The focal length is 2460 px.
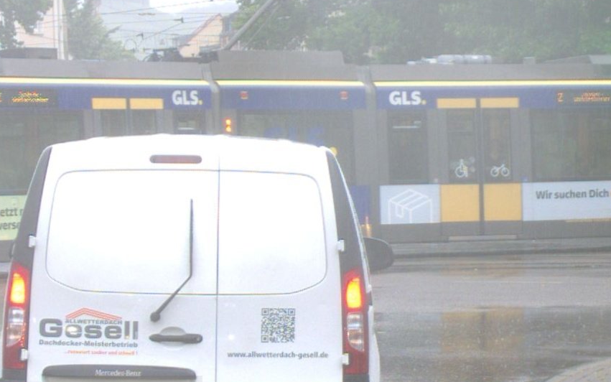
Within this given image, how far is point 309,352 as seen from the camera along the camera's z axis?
10712mm

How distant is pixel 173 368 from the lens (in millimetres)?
10702

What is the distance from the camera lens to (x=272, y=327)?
10.7 m

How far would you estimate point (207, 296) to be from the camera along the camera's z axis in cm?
1070

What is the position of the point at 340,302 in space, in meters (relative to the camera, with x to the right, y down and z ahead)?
(0.15, 0.48, 10.73)

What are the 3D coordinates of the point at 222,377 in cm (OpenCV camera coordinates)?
(-36, 80, 1066)

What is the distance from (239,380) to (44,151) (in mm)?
1309

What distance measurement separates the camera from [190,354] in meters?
10.7

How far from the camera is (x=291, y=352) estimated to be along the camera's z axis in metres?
10.7

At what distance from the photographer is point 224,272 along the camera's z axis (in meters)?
10.7

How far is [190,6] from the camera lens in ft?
35.0

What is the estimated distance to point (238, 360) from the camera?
10.7 m

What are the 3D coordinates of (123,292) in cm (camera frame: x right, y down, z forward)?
(-79, 44, 1069)
